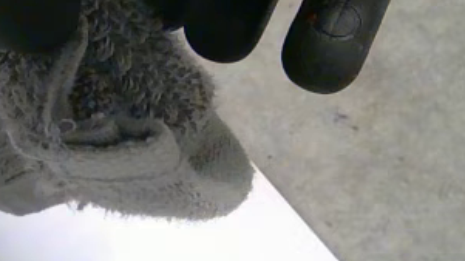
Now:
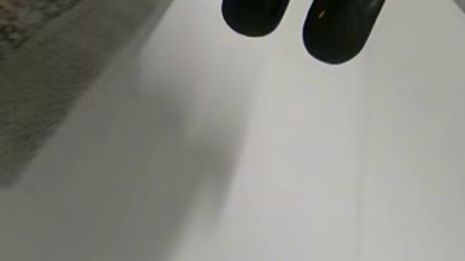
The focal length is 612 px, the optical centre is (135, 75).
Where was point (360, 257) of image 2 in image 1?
out of view
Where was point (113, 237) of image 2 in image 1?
out of view
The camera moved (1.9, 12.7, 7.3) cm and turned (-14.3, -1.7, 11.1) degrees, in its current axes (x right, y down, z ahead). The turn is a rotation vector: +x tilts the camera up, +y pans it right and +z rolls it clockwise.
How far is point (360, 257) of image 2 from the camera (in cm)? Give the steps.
Same point in image 1: out of view, so can't triangulate
Depth by eye ≈ 21.2 cm
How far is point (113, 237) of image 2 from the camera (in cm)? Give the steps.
Same point in image 1: out of view, so can't triangulate
Depth by eye ≈ 15.1 cm
